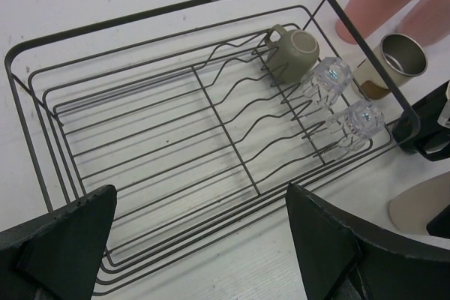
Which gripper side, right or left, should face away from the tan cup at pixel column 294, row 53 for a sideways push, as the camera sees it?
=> left
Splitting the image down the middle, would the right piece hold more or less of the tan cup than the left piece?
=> more
